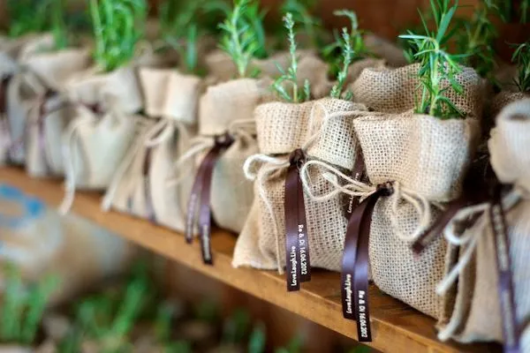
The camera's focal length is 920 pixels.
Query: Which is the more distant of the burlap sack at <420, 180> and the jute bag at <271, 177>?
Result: I'd go with the jute bag.
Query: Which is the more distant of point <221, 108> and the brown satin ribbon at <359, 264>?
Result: I'd go with point <221, 108>.
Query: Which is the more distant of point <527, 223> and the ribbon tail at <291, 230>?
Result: I'd go with the ribbon tail at <291, 230>.
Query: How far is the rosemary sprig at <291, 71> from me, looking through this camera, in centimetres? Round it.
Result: Depth: 70 centimetres.
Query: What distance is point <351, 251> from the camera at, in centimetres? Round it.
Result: 64 centimetres or so.
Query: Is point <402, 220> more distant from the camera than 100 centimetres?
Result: no
